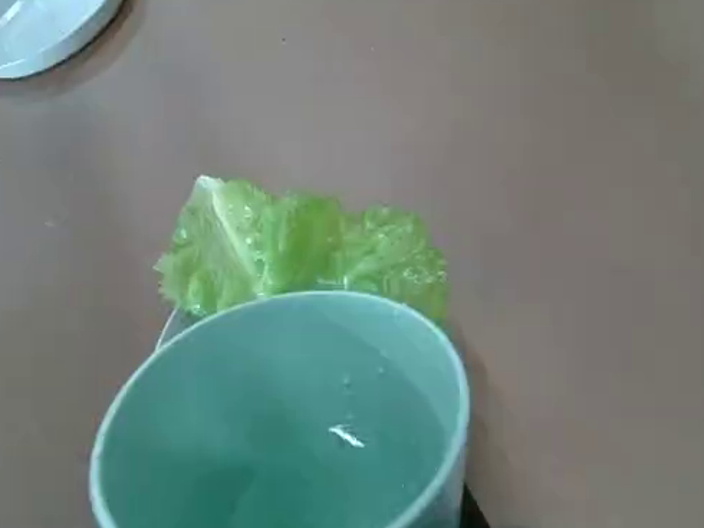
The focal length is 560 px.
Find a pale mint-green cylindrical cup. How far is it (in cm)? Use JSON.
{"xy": [278, 459], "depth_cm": 15.3}
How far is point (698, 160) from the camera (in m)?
0.288
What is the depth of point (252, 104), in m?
0.406
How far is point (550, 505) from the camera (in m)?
0.232
